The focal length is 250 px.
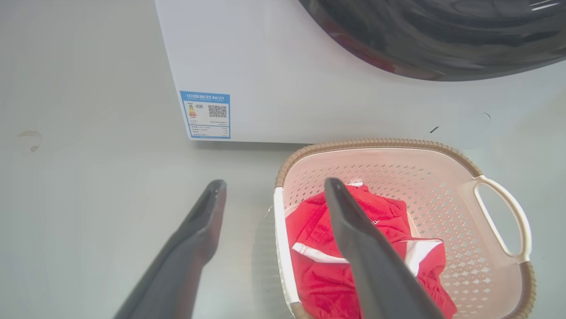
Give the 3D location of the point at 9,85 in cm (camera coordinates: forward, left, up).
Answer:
(48.5, 56.8, 15.6)

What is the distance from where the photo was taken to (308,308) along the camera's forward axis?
308 mm

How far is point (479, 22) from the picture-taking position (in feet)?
0.782

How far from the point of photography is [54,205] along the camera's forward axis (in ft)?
1.227

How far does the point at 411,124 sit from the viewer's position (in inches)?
17.53

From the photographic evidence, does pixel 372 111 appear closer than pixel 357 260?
No

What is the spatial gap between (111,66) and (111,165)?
0.270 metres

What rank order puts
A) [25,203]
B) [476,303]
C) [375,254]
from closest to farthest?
[375,254] < [476,303] < [25,203]

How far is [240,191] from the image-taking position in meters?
0.441

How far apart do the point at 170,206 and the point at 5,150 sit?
317 mm

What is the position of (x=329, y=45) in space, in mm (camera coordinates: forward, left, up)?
(292, -54, 132)

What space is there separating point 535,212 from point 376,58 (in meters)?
0.581

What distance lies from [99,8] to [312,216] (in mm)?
802

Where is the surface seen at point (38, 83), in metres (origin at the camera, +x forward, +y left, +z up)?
(0.498, 0.514, 0.160)

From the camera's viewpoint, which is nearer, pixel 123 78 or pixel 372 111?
pixel 372 111

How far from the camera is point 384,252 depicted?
0.067 m

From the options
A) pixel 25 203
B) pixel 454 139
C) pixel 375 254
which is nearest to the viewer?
pixel 375 254

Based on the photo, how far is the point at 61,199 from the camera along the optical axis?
0.381 meters

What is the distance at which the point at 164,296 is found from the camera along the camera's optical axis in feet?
0.193

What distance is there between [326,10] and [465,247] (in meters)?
0.366

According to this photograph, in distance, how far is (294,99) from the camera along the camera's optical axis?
0.371m

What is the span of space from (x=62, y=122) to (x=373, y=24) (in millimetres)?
555

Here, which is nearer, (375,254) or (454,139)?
(375,254)
